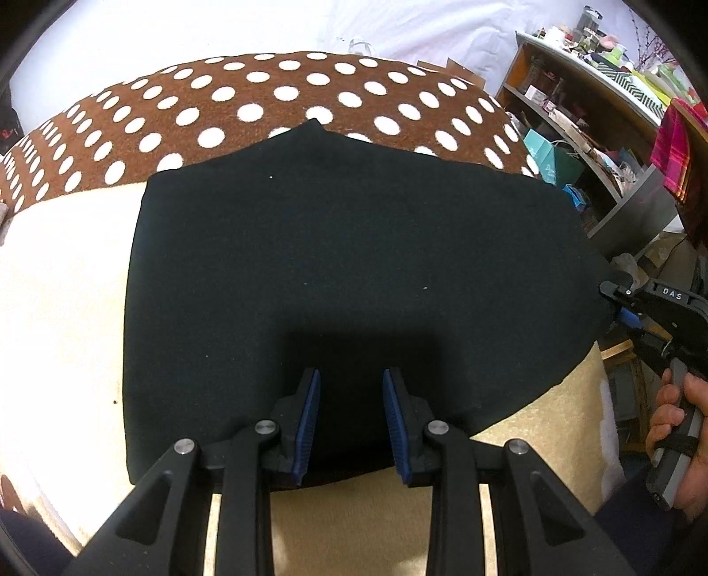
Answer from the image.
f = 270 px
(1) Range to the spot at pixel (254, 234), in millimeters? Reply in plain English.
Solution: The estimated depth of the spot at pixel (254, 234) from the camera is 143 mm.
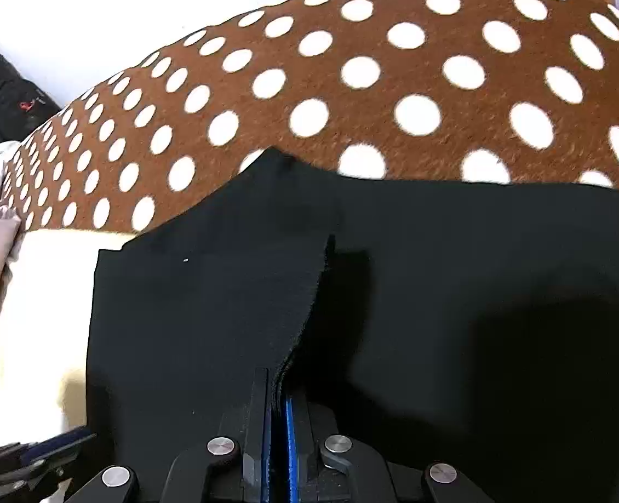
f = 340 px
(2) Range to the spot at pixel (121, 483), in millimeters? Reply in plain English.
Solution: The estimated depth of the spot at pixel (121, 483) from the camera is 52 mm.
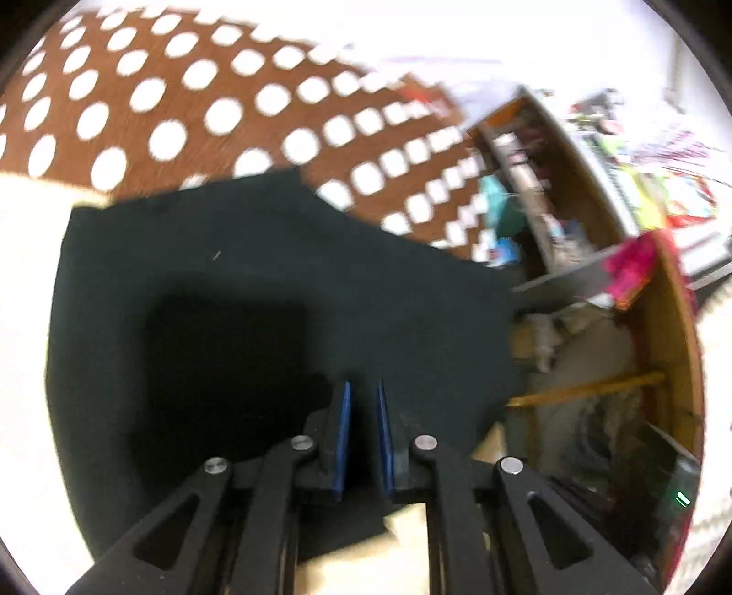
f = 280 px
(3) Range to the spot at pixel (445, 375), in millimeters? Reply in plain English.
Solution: The estimated depth of the spot at pixel (445, 375) from the camera is 223 mm.
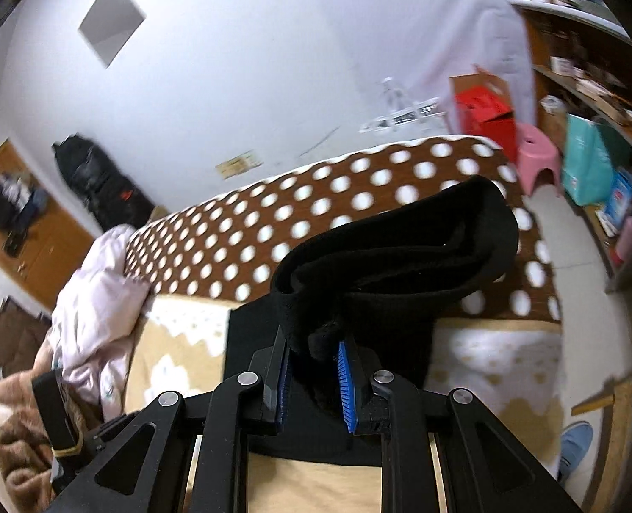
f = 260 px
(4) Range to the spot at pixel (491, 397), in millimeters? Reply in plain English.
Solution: The estimated depth of the spot at pixel (491, 397) from the camera is 180 mm.
